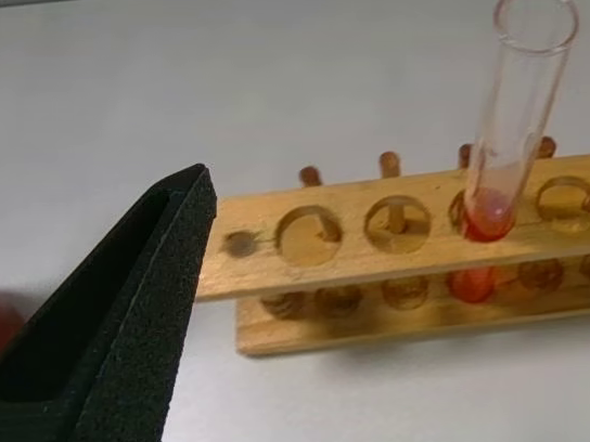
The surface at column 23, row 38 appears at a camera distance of 16.9 inches.
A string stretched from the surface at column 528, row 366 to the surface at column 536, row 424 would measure 1.0 inches.
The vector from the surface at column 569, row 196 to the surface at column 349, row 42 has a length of 7.4 inches.
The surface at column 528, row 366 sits 11.6 inches from the camera.
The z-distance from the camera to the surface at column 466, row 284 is 11.6 inches.
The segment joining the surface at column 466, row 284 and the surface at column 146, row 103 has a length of 8.0 inches.
